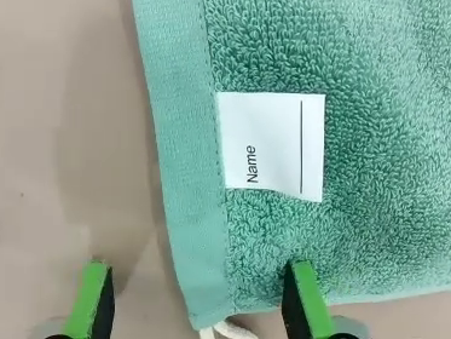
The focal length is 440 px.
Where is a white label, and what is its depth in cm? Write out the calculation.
Location: (271, 131)
Edge pixels: (222, 145), (323, 148)
Span in pixels = √((323 − 222)² + (148 − 145)²) = 101 px
True span ≈ 3.0 cm
Depth = focal length × true span ÷ span in pixels = 440 × 3.0 ÷ 101 = 13.1 cm
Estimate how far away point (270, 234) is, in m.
0.14
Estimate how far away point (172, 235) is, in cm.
14.1
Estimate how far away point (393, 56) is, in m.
0.12
